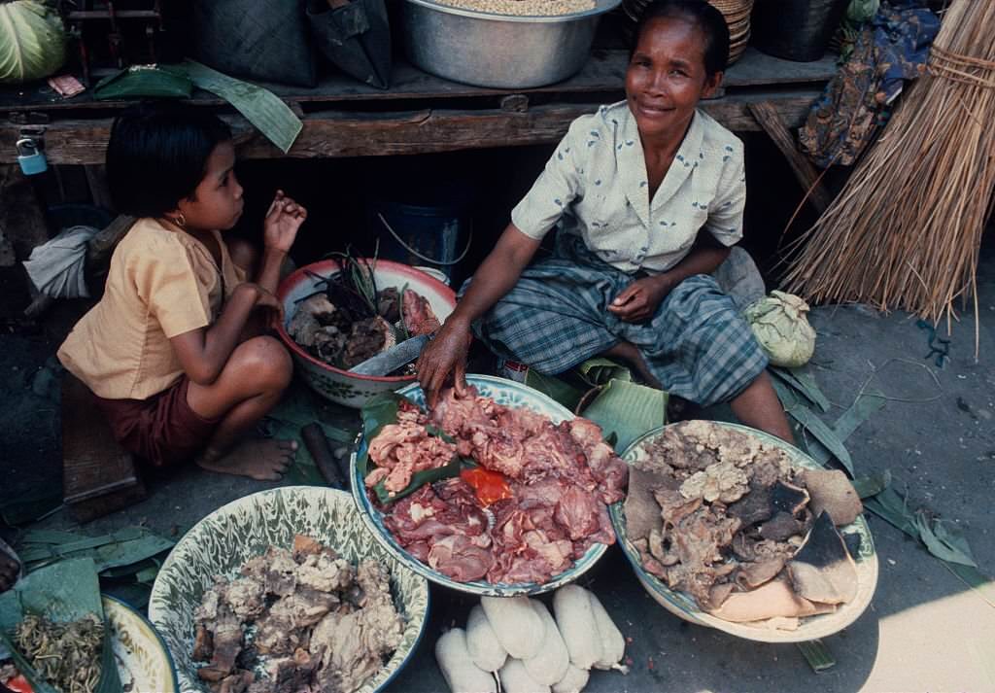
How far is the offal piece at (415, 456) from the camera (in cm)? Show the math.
Endpoints: (368, 456), (457, 456)
True size ≈ 26.8 cm
Size in pixels = 457 - 368 = 89 px
Focal length ≈ 800 px
Depth = focal length * true size / size in pixels = 800 * 26.8 / 89 = 240.9 cm
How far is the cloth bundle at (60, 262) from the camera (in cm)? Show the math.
Endpoints: (97, 228), (38, 293)
True size ≈ 31.9 cm
Size in pixels = sqrt((97 - 38)^2 + (293 - 228)^2) = 88 px
Depth = focal length * true size / size in pixels = 800 * 31.9 / 88 = 290.0 cm
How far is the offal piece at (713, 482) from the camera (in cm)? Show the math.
Endpoints: (679, 487), (748, 487)
True size ≈ 20.5 cm
Size in pixels = 748 - 679 = 69 px
Depth = focal length * true size / size in pixels = 800 * 20.5 / 69 = 237.7 cm
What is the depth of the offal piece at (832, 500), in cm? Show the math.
Endpoints: (805, 469), (853, 523)
True size ≈ 21.9 cm
Size in pixels = sqrt((853 - 805)^2 + (523 - 469)^2) = 72 px
Depth = focal length * true size / size in pixels = 800 * 21.9 / 72 = 243.3 cm
